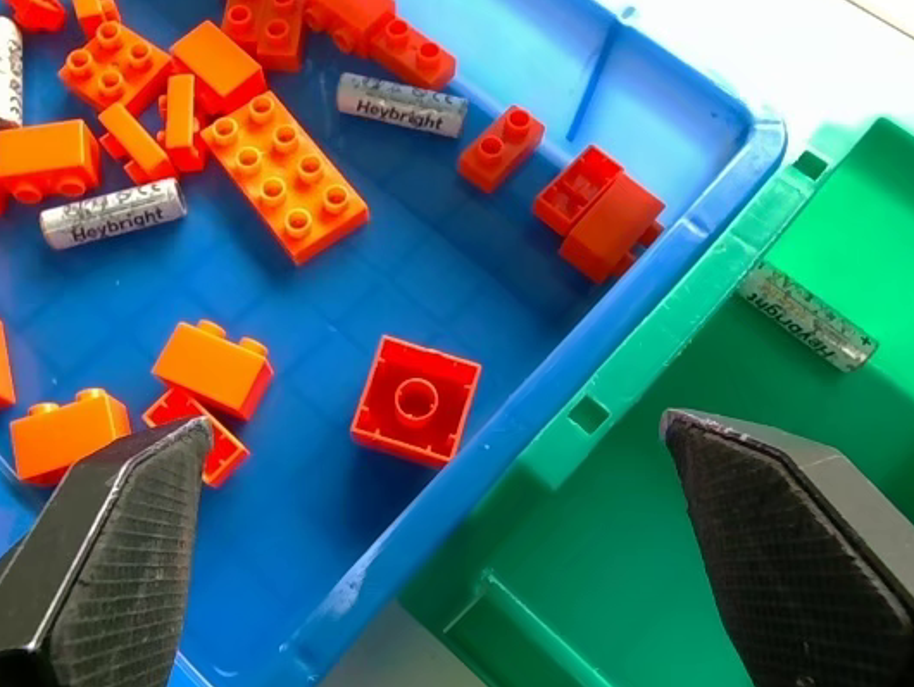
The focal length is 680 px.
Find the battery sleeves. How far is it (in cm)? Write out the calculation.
Position in the image: (402, 106)
Opposite edges: (336, 91), (462, 119)
Apparent span = √((462 − 336)² + (119 − 91)²) = 129 px
True span ≈ 4.6 cm
Depth = focal length × true span ÷ apparent span = 680 × 4.6 ÷ 129 = 24.2 cm
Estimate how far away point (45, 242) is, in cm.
23.1
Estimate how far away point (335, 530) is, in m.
0.198
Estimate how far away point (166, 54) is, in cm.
24.3
